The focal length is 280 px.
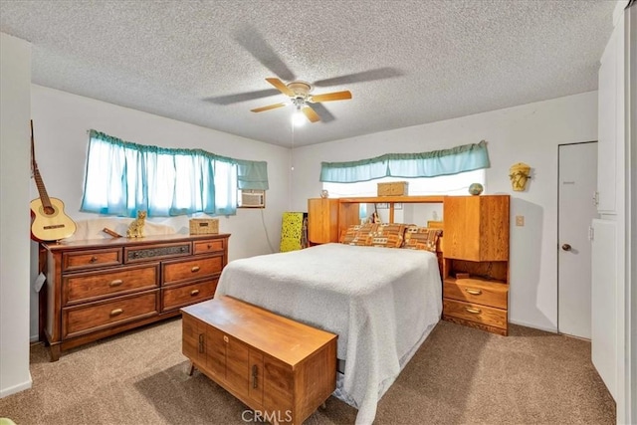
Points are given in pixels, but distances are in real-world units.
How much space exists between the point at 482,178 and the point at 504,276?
1.20 meters

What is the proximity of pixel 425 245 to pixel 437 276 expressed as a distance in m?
0.43

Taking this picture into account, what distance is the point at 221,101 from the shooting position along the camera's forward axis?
9.93ft

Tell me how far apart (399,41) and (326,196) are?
2726 millimetres

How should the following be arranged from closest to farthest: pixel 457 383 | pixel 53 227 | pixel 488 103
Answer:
1. pixel 457 383
2. pixel 53 227
3. pixel 488 103

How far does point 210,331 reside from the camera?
75.3 inches

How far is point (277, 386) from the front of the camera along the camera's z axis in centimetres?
152

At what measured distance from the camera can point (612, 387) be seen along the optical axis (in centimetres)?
175

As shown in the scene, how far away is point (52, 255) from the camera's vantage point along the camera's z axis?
7.77 feet

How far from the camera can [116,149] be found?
3.21 m

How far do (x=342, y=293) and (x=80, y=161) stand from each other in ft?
10.3

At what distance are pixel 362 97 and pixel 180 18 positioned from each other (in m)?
1.79

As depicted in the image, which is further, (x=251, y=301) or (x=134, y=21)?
(x=251, y=301)

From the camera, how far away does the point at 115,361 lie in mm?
2324

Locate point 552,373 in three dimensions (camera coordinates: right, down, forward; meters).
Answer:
(1.87, 1.29, 2.19)

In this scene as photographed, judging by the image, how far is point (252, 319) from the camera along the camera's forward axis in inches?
77.6

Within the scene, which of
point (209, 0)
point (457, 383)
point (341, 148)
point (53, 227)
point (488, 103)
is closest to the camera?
point (209, 0)

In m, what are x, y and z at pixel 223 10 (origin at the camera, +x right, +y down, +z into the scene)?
(-0.57, -1.21, 1.64)

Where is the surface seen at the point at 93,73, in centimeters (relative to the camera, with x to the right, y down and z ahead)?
(-199, -123, 243)

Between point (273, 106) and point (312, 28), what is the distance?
807 mm

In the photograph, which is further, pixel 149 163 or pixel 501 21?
pixel 149 163

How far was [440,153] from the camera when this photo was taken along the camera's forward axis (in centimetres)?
367
